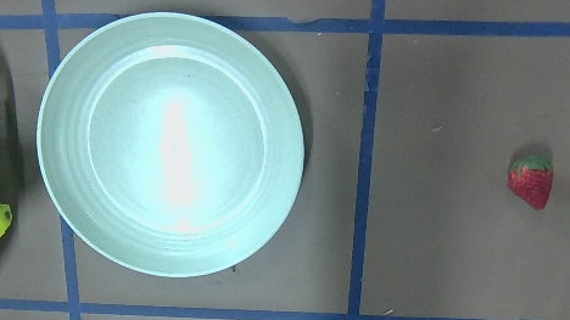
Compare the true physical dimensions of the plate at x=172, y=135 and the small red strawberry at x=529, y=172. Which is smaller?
The small red strawberry

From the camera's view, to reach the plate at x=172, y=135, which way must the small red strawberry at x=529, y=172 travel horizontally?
Left

